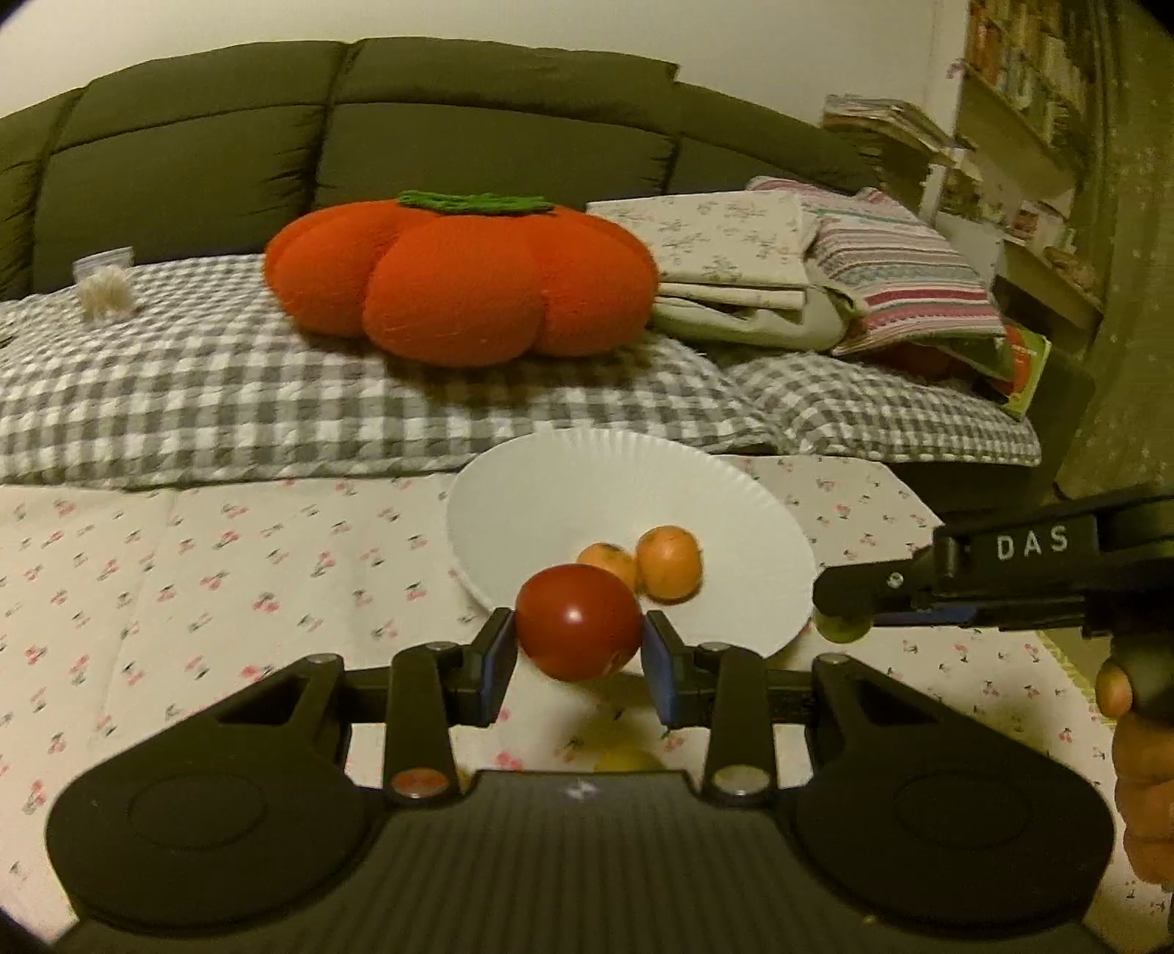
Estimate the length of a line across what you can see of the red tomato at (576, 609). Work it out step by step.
True span ≈ 3.3 cm
Edge pixels: (570, 564), (588, 681)
Span in pixels = √((588 − 570)² + (681 − 564)²) = 118 px
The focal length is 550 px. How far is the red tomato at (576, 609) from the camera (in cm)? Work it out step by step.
Depth = focal length × true span ÷ span in pixels = 550 × 3.3 ÷ 118 = 15.4 cm
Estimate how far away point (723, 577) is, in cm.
31.5
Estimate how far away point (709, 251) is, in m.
0.609
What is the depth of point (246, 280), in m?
0.554
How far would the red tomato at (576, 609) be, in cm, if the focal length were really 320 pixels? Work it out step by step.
Depth = focal length × true span ÷ span in pixels = 320 × 3.3 ÷ 118 = 8.9 cm
